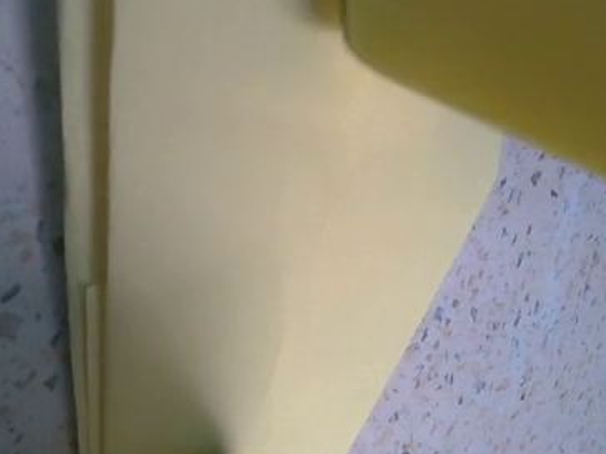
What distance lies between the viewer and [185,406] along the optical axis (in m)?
0.083

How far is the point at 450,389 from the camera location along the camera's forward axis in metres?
0.143

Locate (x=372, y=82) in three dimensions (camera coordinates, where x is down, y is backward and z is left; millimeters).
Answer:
(-21, -96, -10)

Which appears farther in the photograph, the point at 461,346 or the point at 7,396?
the point at 461,346

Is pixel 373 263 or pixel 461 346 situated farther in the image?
pixel 461 346

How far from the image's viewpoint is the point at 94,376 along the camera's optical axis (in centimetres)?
7.2

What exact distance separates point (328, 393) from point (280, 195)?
0.127ft

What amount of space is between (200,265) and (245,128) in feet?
0.058

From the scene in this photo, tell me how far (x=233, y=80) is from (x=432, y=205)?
0.053 metres

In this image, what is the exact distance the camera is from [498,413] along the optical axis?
167 mm

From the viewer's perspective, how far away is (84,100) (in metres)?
0.063

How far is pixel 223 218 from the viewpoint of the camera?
0.081 meters

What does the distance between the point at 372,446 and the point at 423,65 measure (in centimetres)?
8.1

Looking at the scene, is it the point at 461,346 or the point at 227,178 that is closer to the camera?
the point at 227,178

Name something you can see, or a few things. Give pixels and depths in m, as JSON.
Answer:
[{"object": "blurred yellow block", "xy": [563, 24], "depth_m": 0.057}]

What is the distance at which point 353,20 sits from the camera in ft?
0.231

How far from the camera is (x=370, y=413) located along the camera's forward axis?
0.397 feet

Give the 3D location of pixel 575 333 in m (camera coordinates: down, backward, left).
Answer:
(0.030, -0.194, -0.076)
